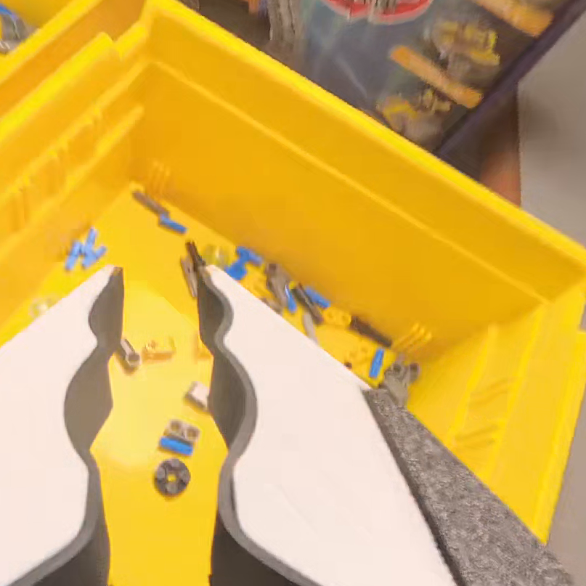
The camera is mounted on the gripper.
point (316,83) depth value (centimetres): 33.8
distance from point (316,83) to point (267,180) (centimetres): 8.7
closer to viewer point (4,533) vs point (189,356): point (4,533)
point (317,188) distance to camera (centimetres): 27.4
